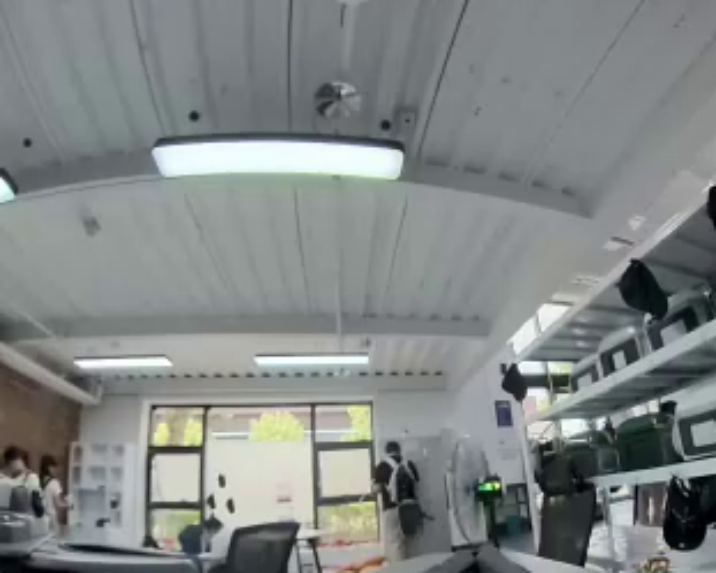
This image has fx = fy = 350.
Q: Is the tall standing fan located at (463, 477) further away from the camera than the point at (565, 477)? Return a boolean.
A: true
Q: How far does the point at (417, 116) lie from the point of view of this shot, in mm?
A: 1886
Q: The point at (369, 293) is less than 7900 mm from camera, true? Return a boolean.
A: true
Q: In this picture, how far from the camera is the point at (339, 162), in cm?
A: 173
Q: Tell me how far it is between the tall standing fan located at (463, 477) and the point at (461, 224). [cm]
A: 183
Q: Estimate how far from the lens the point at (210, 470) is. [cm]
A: 457
